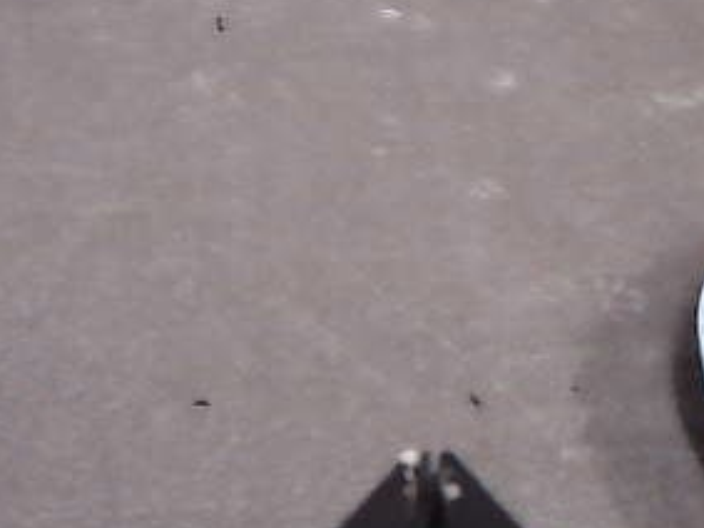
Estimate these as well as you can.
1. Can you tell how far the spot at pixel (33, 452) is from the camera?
Depth: 285 millimeters.
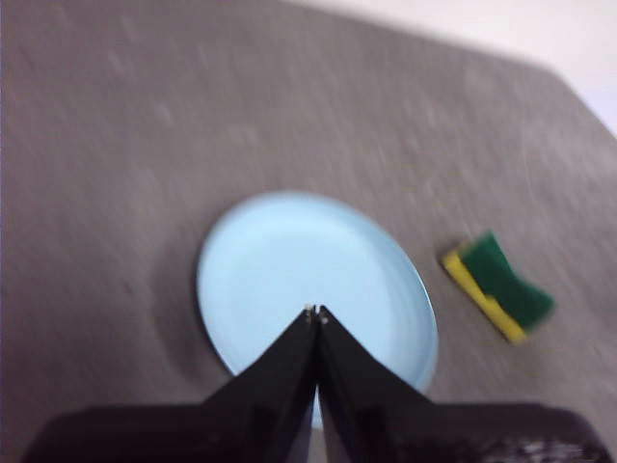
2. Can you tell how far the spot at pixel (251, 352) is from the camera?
Depth: 313 millimeters.
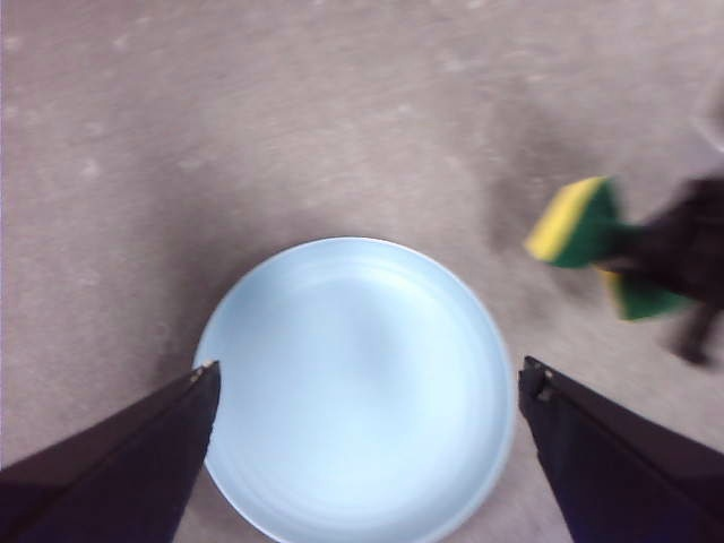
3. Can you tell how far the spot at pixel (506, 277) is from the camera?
Depth: 403 millimeters.
